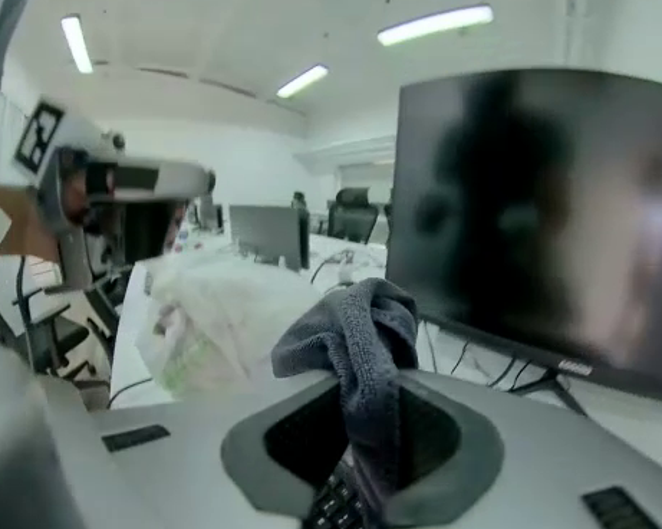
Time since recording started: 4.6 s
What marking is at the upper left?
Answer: There is a black-and-white square marker, like a printed tag.
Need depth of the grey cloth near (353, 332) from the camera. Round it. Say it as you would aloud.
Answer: nine centimetres
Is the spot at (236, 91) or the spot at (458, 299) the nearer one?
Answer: the spot at (458, 299)
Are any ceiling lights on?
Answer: Yes, they're lit.
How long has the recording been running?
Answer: 4.6 s
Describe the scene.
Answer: A gripper holds a dark grey-blue cloth in a bright office with white walls. A large dark monitor stands on the right, with a white plastic bag on the desk to the left. Another monitor and some office chairs are visible further back.
